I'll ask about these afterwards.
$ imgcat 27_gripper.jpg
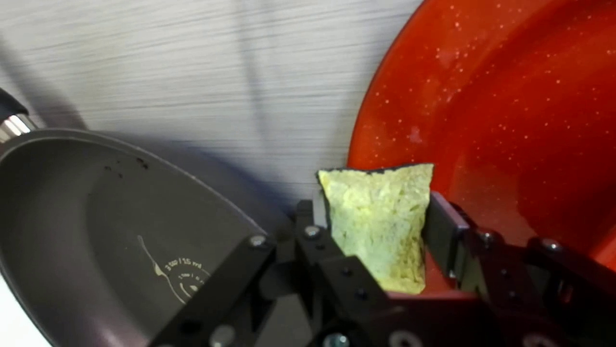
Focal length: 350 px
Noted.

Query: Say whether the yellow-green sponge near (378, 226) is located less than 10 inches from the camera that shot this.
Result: Yes
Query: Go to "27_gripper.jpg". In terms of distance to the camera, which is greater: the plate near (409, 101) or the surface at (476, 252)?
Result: The plate near (409, 101)
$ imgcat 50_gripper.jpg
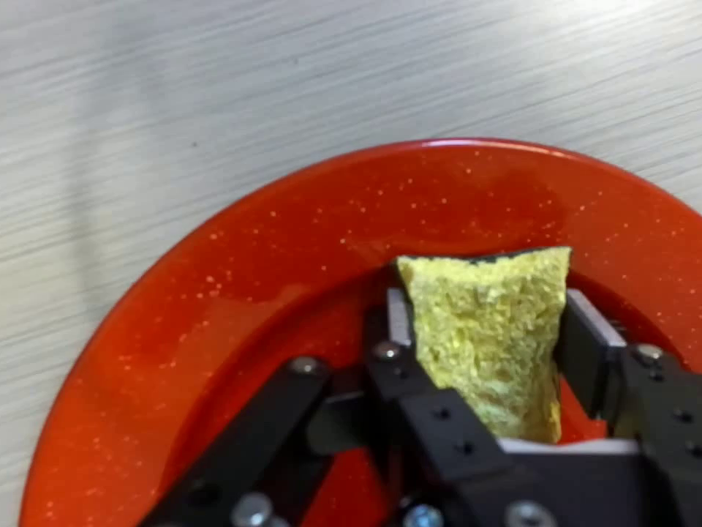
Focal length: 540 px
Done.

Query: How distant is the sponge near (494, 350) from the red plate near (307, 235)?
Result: 2.5 inches
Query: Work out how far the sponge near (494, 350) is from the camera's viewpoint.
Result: 5.9 inches
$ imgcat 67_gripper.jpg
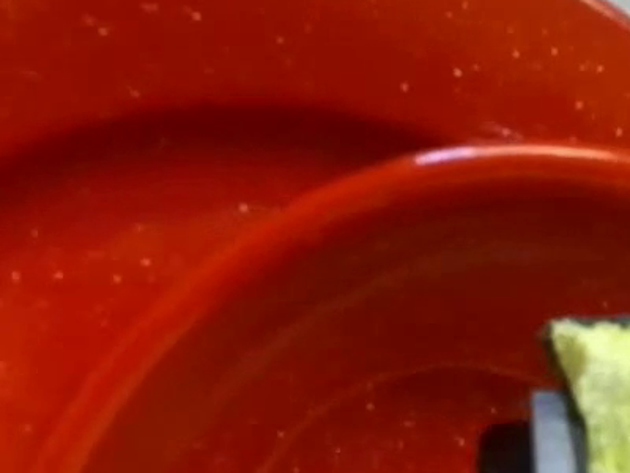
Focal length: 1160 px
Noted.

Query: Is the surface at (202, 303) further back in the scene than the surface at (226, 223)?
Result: No
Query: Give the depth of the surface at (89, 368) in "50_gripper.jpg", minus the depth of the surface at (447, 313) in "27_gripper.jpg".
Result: 2.3 inches
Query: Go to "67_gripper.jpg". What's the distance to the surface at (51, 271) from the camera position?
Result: 8.0 inches
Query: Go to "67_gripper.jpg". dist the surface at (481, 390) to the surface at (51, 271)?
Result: 3.0 inches
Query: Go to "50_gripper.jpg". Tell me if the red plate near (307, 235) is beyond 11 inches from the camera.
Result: No
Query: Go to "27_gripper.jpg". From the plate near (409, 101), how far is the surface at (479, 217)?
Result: 2.8 inches
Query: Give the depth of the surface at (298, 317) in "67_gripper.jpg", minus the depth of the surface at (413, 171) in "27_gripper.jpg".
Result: 1.4 inches
